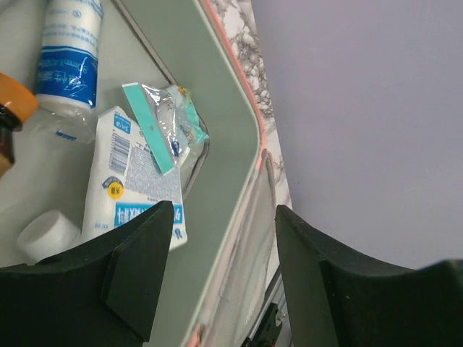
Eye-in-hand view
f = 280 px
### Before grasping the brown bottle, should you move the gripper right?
no

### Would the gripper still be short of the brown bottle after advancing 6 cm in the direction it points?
no

